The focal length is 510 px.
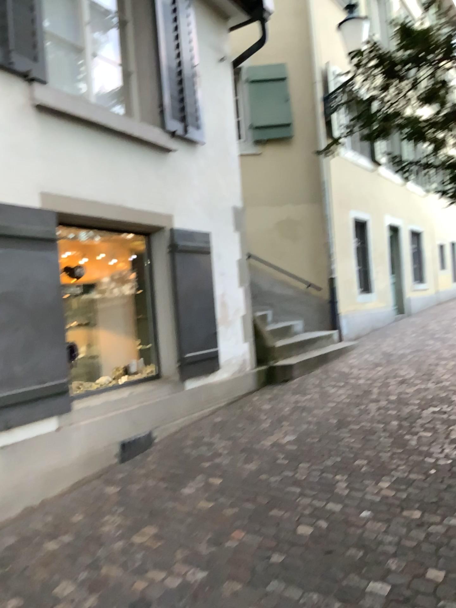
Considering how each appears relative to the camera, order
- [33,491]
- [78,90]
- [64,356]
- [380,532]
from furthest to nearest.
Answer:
[78,90] → [64,356] → [33,491] → [380,532]

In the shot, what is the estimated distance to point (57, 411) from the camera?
3.52 meters

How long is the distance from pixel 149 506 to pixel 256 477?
0.77 metres

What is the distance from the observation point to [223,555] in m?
2.61

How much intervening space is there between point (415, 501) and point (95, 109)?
3.61 metres

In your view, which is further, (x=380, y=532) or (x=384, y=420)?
(x=384, y=420)

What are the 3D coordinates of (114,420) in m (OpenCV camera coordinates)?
(-0.89, 0.97, 4.02)

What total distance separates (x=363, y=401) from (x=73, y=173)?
3346 mm

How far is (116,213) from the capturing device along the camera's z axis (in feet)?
14.0

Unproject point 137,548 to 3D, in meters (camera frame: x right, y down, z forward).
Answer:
(-0.48, 1.36, 2.76)

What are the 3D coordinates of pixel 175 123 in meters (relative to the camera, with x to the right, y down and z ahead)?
(-0.49, -1.68, 4.91)

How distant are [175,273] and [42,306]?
161 cm

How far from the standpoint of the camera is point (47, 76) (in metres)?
4.12

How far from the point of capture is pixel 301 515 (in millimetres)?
2947

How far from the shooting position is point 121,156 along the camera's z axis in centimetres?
435

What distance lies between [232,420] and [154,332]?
3.70 feet

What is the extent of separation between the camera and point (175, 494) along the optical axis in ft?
11.1

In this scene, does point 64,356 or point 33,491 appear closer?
point 33,491

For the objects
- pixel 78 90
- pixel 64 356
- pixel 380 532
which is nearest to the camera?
pixel 380 532

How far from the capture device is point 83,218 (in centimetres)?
406

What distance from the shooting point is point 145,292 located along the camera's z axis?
4.83 metres

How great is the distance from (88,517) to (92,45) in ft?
12.4
